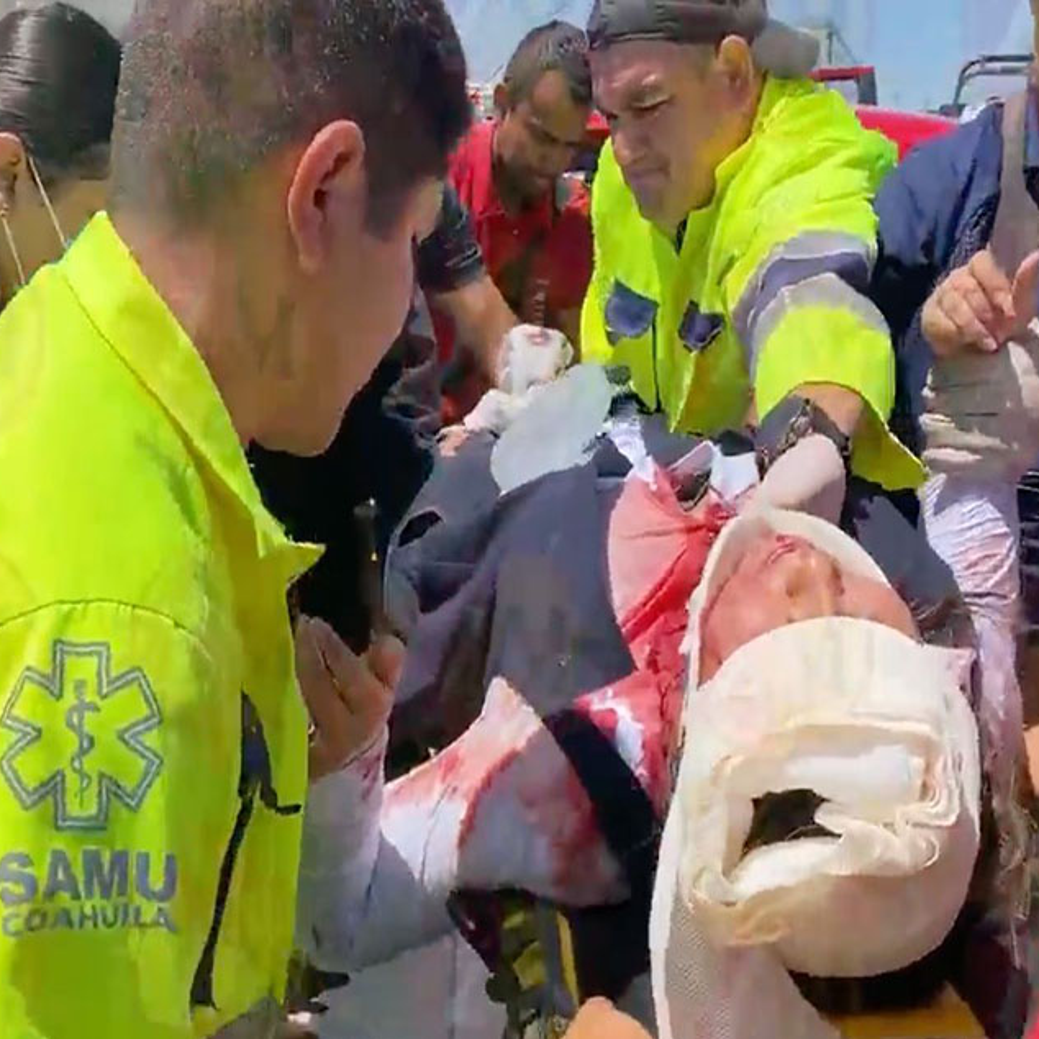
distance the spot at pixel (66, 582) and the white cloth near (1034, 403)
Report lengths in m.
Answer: 1.16m
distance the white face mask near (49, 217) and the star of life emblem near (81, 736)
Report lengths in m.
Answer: 0.69m
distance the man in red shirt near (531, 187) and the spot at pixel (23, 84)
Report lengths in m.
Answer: 1.72m
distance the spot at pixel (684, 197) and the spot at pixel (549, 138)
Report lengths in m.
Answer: 1.06m
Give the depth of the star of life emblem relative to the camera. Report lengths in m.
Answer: 1.33m
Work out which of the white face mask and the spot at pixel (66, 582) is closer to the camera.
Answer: The spot at pixel (66, 582)
